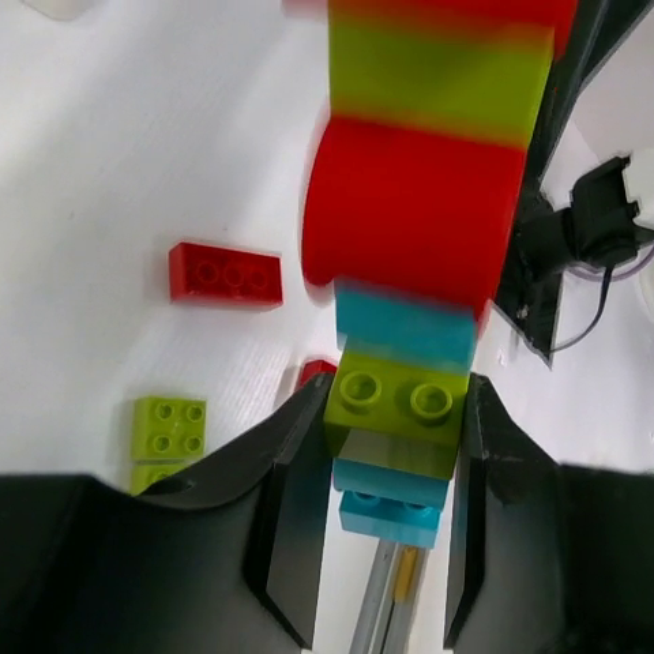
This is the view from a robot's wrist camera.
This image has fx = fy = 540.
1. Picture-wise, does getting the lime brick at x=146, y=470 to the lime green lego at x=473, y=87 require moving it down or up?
Up.
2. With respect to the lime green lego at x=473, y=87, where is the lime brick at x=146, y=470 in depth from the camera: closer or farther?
Farther.
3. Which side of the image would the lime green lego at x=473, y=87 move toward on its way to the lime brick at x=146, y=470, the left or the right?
Left.
